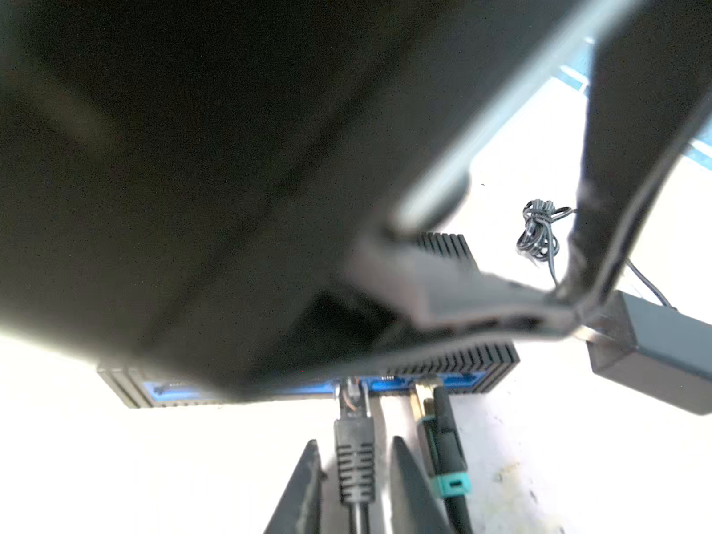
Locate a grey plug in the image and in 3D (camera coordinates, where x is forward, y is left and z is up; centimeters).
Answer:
(353, 457), at (9.0, 0.1, -5.5)

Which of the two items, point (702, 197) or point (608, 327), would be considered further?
point (702, 197)

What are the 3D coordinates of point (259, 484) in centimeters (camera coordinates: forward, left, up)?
(9.5, 3.2, -6.7)

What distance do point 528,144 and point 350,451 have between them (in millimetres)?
327

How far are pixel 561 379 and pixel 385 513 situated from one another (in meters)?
0.102

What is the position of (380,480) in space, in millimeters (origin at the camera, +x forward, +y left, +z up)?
(102, -8, -70)

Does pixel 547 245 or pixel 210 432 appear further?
pixel 547 245

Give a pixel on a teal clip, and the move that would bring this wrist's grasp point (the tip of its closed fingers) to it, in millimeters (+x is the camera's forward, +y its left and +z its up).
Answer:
(454, 484), offset (1, -34, -10)

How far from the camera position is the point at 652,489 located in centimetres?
11.7

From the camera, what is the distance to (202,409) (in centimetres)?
10.6

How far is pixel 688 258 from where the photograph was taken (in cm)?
22.8

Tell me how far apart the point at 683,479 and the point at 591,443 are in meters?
0.038

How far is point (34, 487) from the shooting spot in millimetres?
85

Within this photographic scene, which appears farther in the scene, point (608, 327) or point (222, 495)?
point (608, 327)

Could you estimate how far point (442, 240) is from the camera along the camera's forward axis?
14.6 cm

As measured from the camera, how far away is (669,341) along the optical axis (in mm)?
133

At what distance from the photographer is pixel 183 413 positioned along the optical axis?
105 mm

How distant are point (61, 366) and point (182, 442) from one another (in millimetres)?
55

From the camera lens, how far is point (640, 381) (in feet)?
0.455
